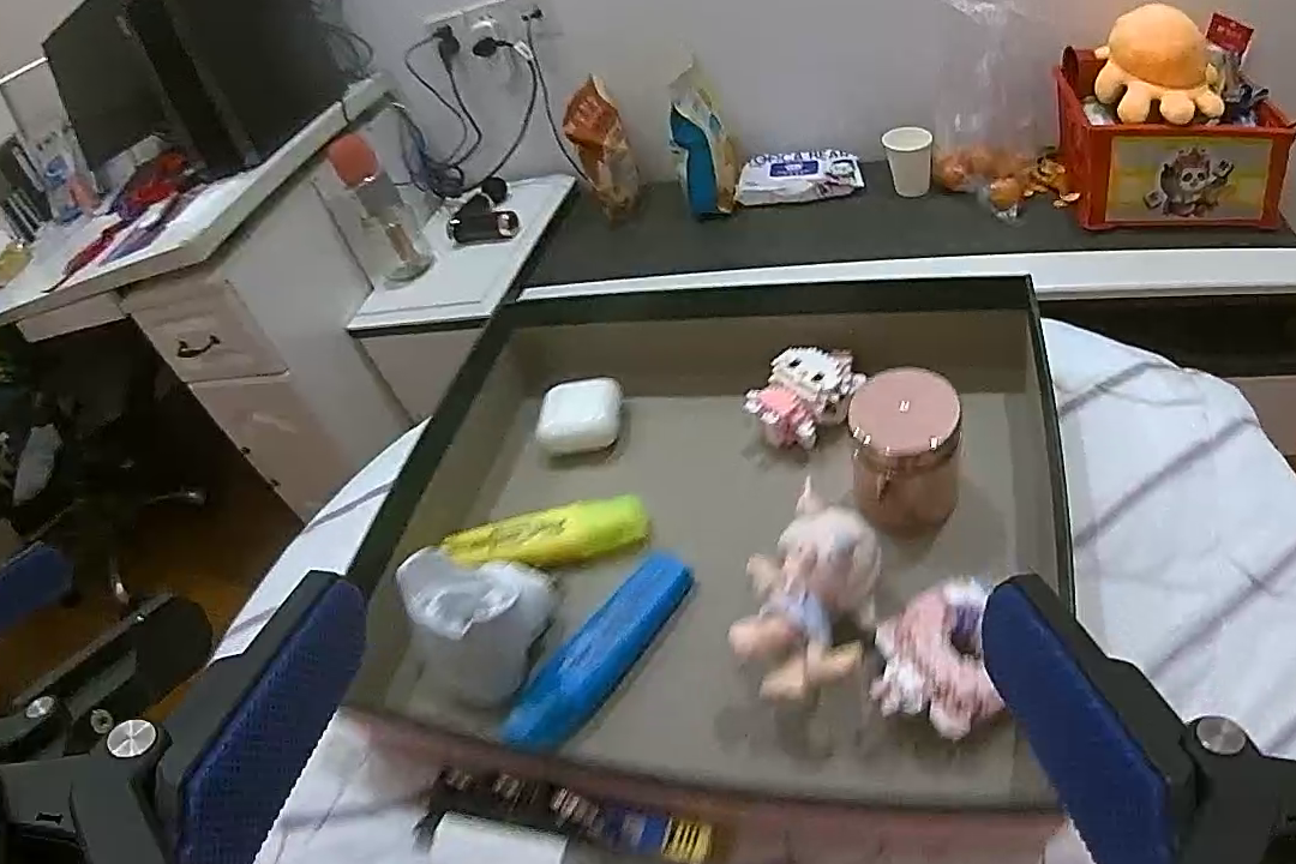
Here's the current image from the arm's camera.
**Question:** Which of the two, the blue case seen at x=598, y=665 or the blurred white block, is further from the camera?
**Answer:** The blue case is farther.

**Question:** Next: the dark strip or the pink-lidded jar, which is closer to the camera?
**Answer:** I'd say the dark strip.

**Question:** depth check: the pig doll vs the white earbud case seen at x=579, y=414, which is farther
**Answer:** That would be the white earbud case.

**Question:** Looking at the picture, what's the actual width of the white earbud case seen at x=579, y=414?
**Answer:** 4.7 cm

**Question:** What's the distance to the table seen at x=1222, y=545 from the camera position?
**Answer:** Roughly 23.8 cm.

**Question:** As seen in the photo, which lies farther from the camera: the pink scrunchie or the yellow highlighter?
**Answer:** It would be the yellow highlighter.

